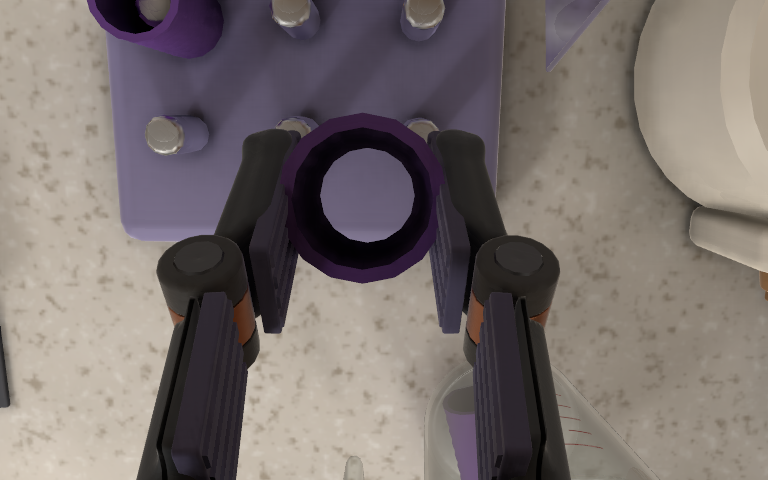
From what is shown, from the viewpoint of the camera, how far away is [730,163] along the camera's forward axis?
263 millimetres

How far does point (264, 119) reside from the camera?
290 mm

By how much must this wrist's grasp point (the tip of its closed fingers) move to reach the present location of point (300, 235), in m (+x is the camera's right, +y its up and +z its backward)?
(-0.013, -0.007, 0.013)

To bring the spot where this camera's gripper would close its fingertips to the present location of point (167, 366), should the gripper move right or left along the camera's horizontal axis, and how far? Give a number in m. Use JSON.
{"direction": "left", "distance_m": 0.031}

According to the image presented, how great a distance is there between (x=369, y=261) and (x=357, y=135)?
0.030 m

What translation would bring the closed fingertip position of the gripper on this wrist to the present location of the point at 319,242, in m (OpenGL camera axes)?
(-0.011, -0.008, -0.002)

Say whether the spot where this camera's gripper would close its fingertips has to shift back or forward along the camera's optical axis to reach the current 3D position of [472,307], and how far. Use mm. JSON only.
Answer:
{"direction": "back", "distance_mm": 28}

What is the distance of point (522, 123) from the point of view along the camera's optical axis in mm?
335

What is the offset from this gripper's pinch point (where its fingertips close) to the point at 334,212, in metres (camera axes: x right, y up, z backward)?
(-0.021, 0.006, -0.163)

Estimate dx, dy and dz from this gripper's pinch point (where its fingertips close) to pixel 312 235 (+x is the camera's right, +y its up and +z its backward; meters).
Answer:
(-0.012, -0.007, 0.001)

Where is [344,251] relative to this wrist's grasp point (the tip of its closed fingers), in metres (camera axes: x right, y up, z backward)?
(-0.005, -0.011, -0.013)

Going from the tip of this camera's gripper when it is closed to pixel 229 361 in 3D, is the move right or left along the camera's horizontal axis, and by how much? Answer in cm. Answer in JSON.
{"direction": "left", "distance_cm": 2.1}

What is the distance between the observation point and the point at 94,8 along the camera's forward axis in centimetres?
22.1

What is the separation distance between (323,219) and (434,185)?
59 mm

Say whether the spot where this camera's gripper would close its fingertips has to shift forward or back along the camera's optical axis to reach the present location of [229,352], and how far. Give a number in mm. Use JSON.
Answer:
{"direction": "back", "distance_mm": 39}

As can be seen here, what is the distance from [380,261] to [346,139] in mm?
32

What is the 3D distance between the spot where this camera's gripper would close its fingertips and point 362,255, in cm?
1.7

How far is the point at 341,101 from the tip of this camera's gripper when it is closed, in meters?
0.165

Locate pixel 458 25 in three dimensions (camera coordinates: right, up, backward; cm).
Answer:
(3.6, 10.4, -28.1)

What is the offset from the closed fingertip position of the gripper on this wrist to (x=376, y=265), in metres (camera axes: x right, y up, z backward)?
(0.003, -0.013, 0.010)
